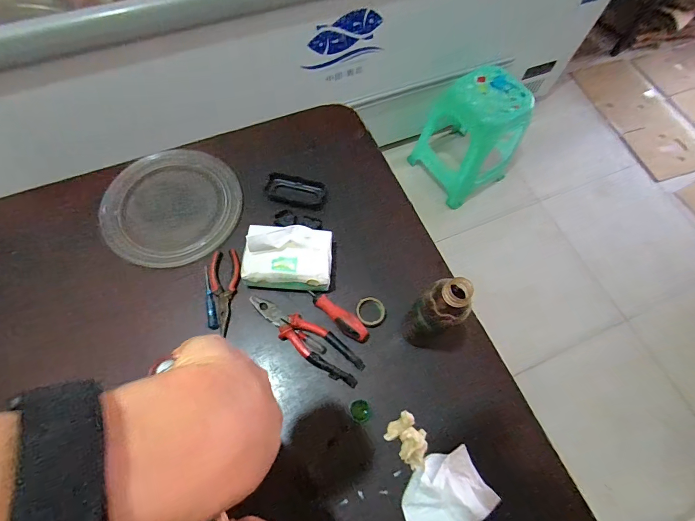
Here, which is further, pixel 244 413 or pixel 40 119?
pixel 40 119

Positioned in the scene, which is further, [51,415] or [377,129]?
[377,129]

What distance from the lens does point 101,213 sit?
658mm

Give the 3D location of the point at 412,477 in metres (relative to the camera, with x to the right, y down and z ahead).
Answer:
(0.092, 0.308, 0.510)

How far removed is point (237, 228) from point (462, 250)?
129.8cm

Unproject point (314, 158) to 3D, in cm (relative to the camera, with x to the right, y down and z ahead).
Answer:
(-6.8, -21.0, 74.2)

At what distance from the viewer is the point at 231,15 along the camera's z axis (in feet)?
3.156

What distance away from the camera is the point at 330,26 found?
1059mm

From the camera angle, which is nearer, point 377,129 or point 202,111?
point 202,111

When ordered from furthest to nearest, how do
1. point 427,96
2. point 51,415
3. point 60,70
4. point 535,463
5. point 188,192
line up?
point 427,96 → point 60,70 → point 188,192 → point 535,463 → point 51,415

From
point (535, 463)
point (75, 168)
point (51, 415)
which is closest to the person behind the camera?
point (51, 415)

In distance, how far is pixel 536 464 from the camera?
54.8 centimetres

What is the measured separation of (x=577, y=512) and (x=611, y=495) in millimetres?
1045

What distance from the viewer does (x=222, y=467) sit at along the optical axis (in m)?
0.146

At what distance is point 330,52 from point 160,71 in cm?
50.4

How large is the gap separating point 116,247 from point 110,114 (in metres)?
0.622

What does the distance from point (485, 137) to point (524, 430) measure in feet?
3.764

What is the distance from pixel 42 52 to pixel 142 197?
1.956 feet

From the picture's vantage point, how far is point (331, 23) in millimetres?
1051

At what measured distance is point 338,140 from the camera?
2.449 feet

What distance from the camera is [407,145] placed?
162.3 cm

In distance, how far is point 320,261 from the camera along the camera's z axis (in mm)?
576

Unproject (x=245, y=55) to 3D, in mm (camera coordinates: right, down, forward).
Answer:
(-292, -584, 1026)
